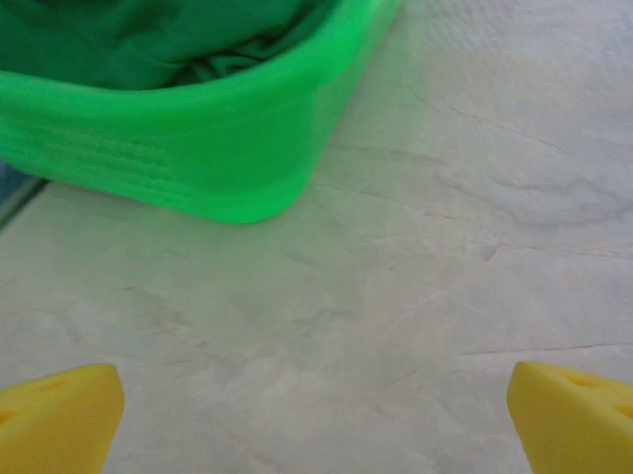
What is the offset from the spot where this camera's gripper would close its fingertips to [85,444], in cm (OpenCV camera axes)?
(-4.8, 0.8, -1.3)

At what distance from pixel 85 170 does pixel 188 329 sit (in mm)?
91

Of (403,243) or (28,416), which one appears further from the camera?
(403,243)

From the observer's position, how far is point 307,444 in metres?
0.138

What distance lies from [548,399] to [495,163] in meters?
0.161

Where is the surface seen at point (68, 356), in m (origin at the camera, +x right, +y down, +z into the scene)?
(-0.105, 0.051, 0.166)

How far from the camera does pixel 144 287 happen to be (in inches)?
7.25

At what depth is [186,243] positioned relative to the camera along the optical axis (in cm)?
19.8

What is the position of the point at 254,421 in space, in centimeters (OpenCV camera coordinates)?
(-2.1, 6.8, 14.4)

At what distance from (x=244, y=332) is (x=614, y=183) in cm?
19.8

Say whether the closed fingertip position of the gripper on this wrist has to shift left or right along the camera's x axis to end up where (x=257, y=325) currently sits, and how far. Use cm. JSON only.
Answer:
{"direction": "left", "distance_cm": 2.4}

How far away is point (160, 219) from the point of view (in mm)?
209

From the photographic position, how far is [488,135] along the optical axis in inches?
8.88

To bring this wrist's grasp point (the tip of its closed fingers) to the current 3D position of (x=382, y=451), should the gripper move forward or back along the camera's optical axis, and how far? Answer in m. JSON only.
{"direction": "forward", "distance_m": 0.042}

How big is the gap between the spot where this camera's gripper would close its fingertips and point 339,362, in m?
0.064

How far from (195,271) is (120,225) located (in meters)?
0.057

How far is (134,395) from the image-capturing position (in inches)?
6.06

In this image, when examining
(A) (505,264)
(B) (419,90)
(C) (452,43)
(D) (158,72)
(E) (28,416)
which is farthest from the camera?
(C) (452,43)

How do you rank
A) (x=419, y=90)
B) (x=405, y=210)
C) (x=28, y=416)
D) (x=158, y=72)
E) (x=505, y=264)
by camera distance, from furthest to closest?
(x=419, y=90) > (x=158, y=72) > (x=405, y=210) > (x=505, y=264) > (x=28, y=416)

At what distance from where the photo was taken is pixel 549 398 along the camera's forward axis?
7.9 centimetres

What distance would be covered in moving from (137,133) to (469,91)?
218mm

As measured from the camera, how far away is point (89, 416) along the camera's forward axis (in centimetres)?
8.2

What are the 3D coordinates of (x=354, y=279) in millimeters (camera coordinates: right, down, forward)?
(20, 19, 177)

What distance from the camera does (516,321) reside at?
0.158 meters

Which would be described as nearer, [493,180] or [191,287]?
[191,287]

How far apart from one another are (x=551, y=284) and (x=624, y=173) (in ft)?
0.284

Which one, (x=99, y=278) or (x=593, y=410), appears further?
(x=99, y=278)
